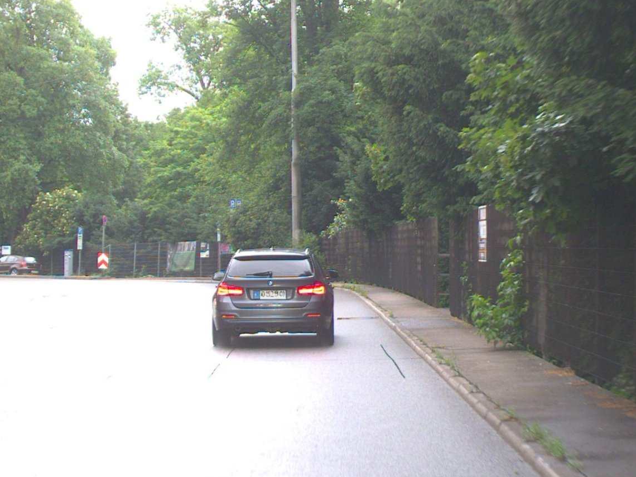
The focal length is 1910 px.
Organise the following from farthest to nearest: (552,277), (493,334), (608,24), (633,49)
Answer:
1. (493,334)
2. (552,277)
3. (633,49)
4. (608,24)

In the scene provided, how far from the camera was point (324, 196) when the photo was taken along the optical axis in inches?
3086

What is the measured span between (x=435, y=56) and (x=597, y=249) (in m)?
12.6

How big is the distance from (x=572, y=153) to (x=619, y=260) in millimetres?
3313

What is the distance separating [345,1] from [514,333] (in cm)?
5562

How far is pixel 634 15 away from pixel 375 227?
53698mm

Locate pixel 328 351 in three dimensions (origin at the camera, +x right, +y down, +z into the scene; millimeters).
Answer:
(146, 1531, 26182)

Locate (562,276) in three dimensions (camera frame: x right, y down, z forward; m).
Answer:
(2.81, 0.43, 21.91)

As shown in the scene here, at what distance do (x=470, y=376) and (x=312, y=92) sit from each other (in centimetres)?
5542

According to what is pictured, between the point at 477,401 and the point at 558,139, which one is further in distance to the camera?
the point at 477,401

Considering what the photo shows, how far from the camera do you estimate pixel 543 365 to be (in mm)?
21085

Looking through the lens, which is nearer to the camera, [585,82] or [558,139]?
[585,82]

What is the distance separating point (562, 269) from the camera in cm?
2197

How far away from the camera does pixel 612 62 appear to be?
12.9 meters

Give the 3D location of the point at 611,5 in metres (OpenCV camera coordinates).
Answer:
(1.82, -1.44, 11.89)

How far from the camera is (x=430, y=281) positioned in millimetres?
47400

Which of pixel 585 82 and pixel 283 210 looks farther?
pixel 283 210

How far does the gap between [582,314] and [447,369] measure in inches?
105

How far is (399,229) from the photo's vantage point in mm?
60187

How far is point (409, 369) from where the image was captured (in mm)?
22631

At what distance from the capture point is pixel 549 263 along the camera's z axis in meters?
22.9

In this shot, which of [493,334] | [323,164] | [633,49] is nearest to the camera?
[633,49]

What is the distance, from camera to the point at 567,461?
40.4 feet
